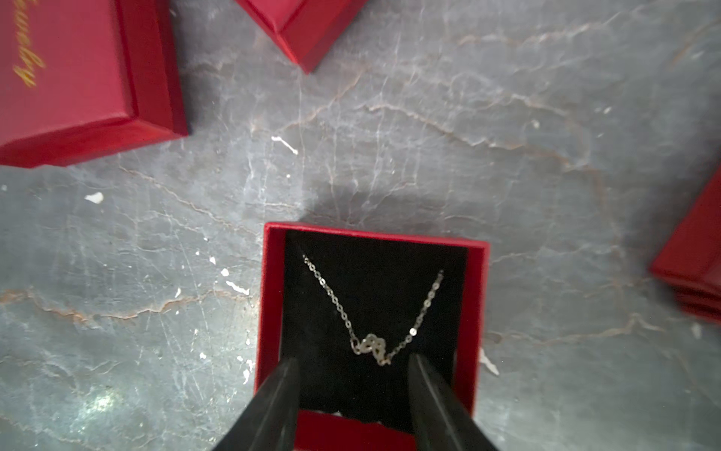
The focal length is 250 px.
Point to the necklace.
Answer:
(370, 344)

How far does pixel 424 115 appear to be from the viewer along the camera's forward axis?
11.7 cm

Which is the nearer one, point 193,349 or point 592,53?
point 592,53

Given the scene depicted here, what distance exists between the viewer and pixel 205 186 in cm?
13.4

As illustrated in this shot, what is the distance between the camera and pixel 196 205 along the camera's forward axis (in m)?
0.14

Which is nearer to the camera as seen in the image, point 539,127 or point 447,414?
point 447,414

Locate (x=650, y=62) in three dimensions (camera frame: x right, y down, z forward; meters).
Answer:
(0.123, -0.062, 0.104)

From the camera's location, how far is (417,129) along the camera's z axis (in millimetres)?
118

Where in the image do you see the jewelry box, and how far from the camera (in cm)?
(273, 293), 11.5 cm

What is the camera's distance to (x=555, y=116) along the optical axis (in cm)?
10.9

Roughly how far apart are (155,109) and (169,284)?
0.08m

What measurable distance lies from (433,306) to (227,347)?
0.11m

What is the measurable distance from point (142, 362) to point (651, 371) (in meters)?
0.25

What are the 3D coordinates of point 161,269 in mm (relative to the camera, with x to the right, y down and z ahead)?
(-106, 23, 139)

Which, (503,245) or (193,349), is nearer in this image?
(503,245)

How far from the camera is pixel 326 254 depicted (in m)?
0.12

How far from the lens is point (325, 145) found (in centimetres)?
12.4

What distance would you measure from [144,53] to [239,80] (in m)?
0.04

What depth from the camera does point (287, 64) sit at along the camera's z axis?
0.411 ft
